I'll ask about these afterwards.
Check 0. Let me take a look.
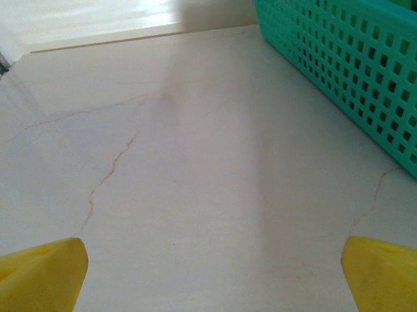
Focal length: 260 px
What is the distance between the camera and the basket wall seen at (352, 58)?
approx. 182 mm
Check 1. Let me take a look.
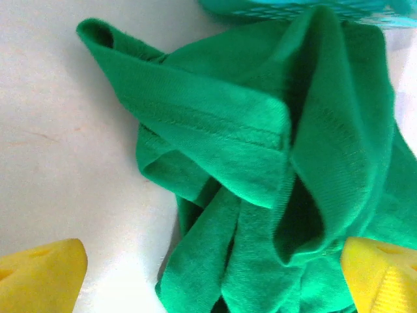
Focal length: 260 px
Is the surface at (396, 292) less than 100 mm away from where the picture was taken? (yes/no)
yes
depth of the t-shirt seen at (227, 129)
approx. 99 mm
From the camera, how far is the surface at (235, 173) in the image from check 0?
approx. 201 mm
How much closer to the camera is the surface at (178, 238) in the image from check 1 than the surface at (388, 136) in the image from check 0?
35 mm
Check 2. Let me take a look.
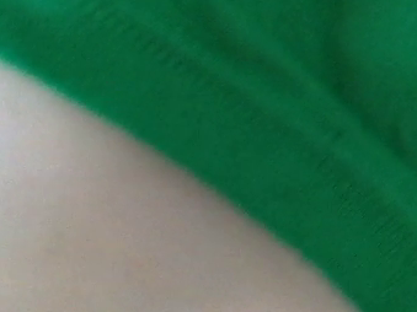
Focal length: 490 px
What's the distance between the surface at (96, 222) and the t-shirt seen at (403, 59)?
approx. 82 mm
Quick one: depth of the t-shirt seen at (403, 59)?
approx. 112 mm
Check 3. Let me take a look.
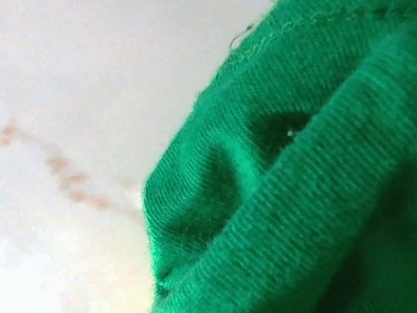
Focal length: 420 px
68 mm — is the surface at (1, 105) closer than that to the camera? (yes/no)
no
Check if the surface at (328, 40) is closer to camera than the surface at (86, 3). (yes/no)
yes
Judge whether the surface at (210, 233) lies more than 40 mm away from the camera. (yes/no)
yes
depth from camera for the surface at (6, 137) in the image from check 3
approx. 107 mm
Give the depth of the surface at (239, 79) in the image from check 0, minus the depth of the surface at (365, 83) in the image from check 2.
180 mm
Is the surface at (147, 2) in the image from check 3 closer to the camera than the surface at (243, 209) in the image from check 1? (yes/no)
yes
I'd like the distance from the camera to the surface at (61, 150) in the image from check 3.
approx. 103 mm
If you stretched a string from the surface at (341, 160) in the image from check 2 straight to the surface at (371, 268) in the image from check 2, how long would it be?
approx. 30 mm
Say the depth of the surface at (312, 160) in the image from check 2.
approx. 112 mm
